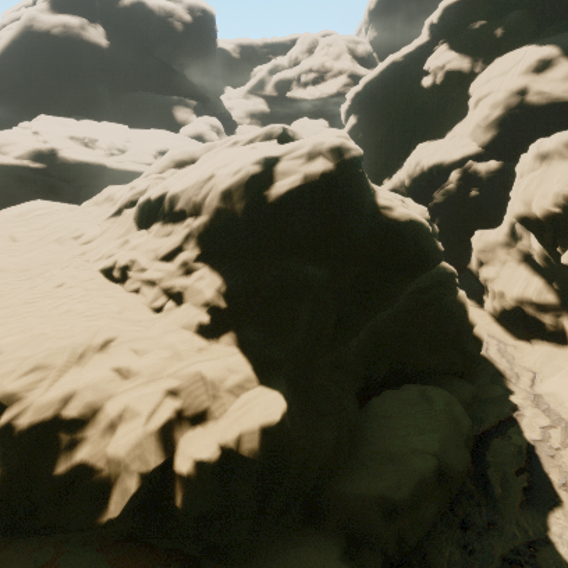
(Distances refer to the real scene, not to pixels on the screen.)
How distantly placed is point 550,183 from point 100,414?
22.3 meters

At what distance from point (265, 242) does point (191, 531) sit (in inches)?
284

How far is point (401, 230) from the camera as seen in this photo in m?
13.1

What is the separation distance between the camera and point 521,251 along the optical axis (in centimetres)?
2702

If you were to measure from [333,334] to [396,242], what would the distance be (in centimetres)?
349

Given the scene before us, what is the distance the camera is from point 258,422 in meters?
9.93

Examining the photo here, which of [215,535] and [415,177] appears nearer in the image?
[215,535]

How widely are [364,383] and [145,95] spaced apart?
2939 inches

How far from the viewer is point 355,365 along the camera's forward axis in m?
18.4

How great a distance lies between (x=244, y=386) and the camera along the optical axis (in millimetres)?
10867

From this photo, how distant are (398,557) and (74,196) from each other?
146 feet

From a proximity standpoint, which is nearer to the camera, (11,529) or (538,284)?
(11,529)

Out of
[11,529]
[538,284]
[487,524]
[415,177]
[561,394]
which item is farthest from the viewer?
[415,177]

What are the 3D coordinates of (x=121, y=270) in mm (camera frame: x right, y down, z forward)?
(-5461, -495, 14779)

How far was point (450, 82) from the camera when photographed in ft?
123

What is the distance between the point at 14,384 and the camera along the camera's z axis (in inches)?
391

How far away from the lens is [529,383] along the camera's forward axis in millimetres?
22625

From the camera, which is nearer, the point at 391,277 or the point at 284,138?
the point at 391,277

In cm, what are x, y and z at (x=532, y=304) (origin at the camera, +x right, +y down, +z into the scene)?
(1398, 102, 2578)

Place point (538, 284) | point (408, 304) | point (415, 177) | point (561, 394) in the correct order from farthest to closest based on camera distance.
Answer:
point (415, 177) > point (538, 284) > point (561, 394) > point (408, 304)

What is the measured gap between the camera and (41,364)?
33.9 ft

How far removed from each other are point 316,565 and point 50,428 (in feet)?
23.2

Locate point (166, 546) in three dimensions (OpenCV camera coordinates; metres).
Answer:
(-2.85, 6.25, 11.13)
